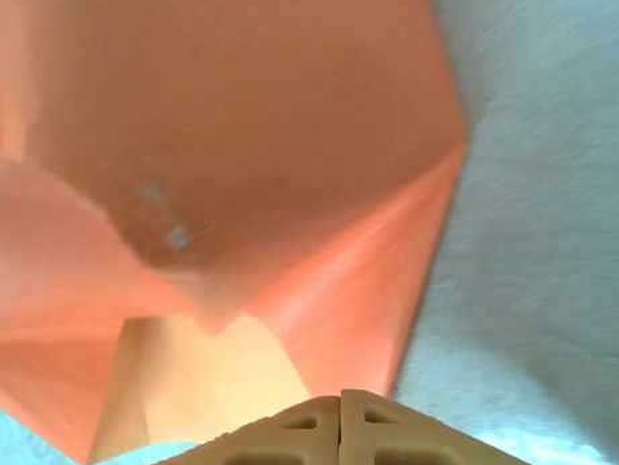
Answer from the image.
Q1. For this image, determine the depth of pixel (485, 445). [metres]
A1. Around 0.071 m.

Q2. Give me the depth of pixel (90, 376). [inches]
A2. Around 6.6 in.

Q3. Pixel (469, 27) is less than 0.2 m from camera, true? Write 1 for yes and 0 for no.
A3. 1

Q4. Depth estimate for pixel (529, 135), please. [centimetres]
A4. Around 8.8 cm.

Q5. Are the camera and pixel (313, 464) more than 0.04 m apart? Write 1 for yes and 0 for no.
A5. 1

